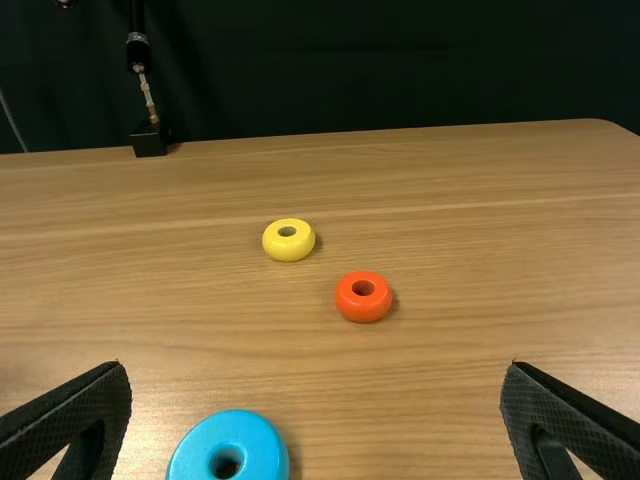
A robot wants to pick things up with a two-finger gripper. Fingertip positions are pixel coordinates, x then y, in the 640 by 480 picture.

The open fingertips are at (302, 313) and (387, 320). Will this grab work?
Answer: No

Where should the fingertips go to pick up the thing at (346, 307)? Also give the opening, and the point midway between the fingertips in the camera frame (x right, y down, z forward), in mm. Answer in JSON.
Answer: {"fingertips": [[322, 301], [404, 305]], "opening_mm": 64, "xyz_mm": [38, 48, 302]}

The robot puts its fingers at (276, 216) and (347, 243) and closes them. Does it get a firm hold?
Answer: No

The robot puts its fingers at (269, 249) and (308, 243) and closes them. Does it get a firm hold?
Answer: No

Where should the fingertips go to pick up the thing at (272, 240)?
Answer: [[251, 250], [326, 242]]

